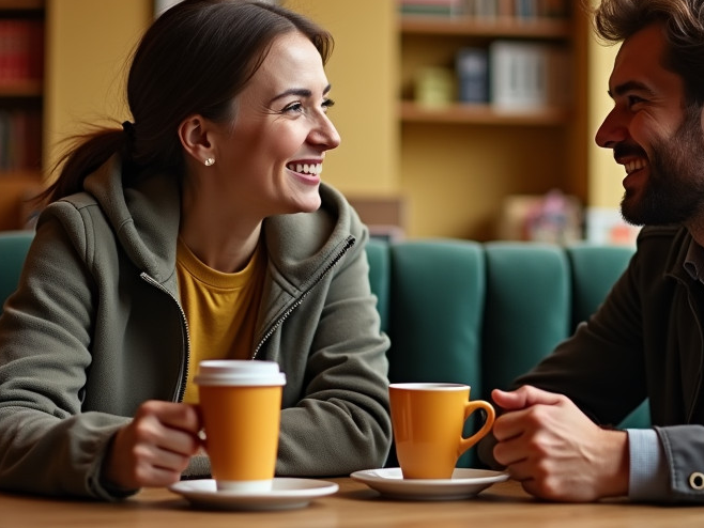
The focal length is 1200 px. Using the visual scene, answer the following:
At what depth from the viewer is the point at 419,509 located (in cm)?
111

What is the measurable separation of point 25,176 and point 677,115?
4149 millimetres

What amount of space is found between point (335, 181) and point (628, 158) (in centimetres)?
363

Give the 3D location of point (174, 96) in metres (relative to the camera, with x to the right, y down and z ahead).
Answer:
(-0.25, -0.24, 1.71)

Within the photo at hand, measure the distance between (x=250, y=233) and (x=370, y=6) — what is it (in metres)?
3.67

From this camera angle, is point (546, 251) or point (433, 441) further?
point (546, 251)

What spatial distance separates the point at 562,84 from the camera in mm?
5400

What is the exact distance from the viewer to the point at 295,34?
5.66ft

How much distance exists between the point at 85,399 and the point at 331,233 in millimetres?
406

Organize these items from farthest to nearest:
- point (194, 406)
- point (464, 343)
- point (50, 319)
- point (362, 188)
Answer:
point (362, 188) → point (464, 343) → point (50, 319) → point (194, 406)

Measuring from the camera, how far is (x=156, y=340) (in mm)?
1593

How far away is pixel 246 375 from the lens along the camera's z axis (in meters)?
1.07

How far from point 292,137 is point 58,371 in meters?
0.46

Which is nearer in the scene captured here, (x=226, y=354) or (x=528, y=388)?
(x=528, y=388)

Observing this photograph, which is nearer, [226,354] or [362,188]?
[226,354]

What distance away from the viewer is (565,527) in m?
0.99

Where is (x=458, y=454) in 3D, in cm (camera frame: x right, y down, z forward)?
(11, 19, 121)

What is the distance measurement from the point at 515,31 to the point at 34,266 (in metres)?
4.10

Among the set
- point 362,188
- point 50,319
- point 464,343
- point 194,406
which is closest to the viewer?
point 194,406

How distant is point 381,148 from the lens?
5205mm

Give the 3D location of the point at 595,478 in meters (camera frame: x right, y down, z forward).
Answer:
(0.23, 0.21, 1.15)

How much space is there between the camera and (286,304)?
1.61 meters

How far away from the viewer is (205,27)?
167cm
